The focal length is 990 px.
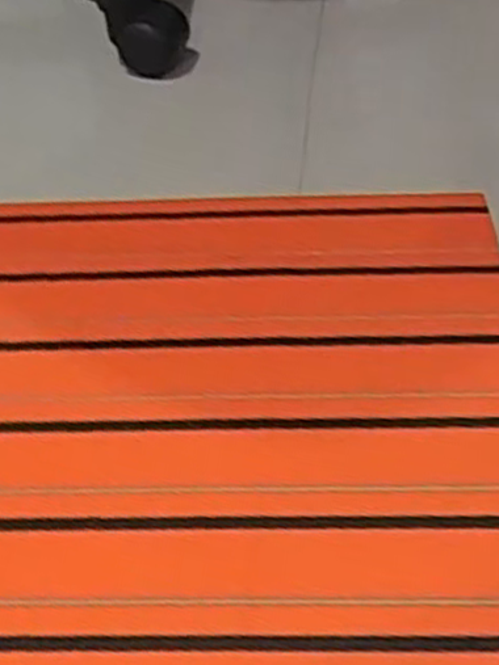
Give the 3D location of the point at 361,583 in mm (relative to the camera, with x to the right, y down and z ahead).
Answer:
(51, 114, 477)

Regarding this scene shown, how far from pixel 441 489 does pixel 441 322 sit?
116mm

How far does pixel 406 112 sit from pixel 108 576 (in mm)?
631

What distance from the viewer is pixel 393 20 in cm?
92.5

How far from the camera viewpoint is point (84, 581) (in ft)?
1.575

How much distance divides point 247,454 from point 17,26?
61.5 cm

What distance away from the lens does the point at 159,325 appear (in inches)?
23.94

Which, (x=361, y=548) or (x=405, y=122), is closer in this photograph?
(x=361, y=548)

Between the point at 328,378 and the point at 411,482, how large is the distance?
0.247 feet

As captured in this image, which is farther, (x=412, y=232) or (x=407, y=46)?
(x=407, y=46)

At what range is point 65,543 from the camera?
485 millimetres

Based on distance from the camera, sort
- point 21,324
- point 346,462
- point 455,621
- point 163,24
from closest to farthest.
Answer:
point 455,621 < point 346,462 < point 21,324 < point 163,24

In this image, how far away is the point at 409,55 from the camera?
0.938 meters

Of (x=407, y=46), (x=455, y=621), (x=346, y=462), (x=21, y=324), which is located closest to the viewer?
(x=455, y=621)

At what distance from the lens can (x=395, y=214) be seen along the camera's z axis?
2.196ft

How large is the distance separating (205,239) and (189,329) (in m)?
0.077

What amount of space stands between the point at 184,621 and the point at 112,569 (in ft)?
0.133

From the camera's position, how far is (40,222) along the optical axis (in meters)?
0.666

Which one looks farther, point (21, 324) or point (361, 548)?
point (21, 324)

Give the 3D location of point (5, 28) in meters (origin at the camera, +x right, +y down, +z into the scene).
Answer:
(-0.247, -0.307, 0.969)

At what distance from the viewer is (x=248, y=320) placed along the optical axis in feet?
1.979

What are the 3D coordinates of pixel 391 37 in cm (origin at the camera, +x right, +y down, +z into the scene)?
(13.5, -27.8, 92.0)

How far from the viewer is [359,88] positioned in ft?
3.104
